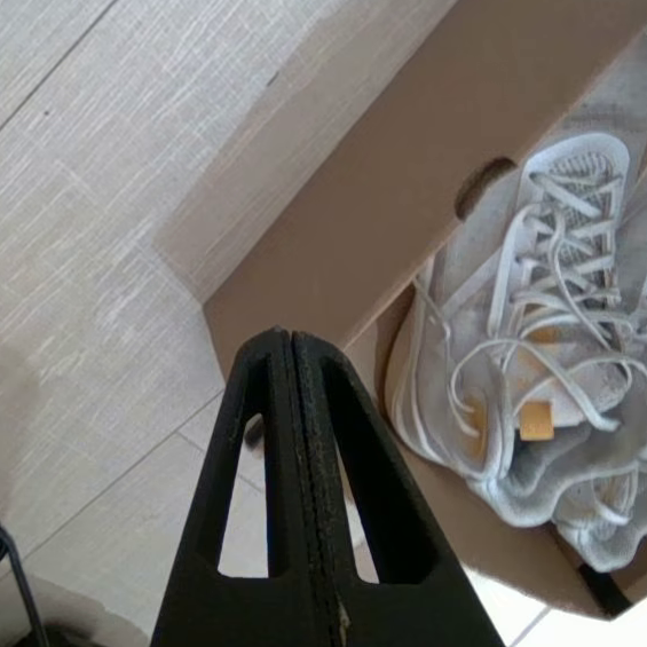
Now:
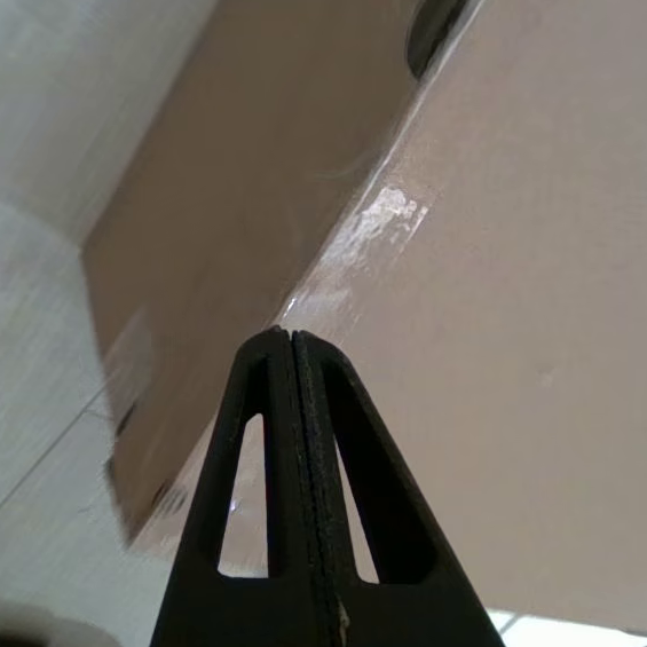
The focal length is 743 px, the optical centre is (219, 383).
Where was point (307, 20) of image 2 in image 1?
[410, 178]
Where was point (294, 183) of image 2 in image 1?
[401, 281]
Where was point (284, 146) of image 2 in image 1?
[392, 256]
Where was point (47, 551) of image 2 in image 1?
[115, 551]
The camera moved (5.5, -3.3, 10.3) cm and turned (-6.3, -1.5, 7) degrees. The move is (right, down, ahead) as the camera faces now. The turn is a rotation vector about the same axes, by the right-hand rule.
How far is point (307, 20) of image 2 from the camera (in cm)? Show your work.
Match in image 1: (410, 178)
Lens distortion: small
Without the rotation = (410, 178) rotated by (6.3, 1.5, -7) degrees = (406, 61)
Parallax in x = 406 - 307 = 99 px
Pixels from centre = 406 - 219 = 187 px
Depth = (focal length * move right - pixels from centre * move ahead) / parallax = (743 * 5.5 - 187 * 10.3) / 99 = (4086.5 - 1926.1) / 99 = 2160.4 / 99 = 21.8 cm
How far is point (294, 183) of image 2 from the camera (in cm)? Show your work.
Match in image 1: (401, 281)
Lens distortion: small
Without the rotation = (401, 281) rotated by (6.3, 1.5, -7) degrees = (407, 172)
Parallax in x = 407 - 294 = 113 px
Pixels from centre = 407 - 219 = 188 px
Depth = (focal length * move right - pixels from centre * move ahead) / parallax = (743 * 5.5 - 188 * 10.3) / 113 = (4086.5 - 1936.4) / 113 = 2150.1 / 113 = 19.0 cm
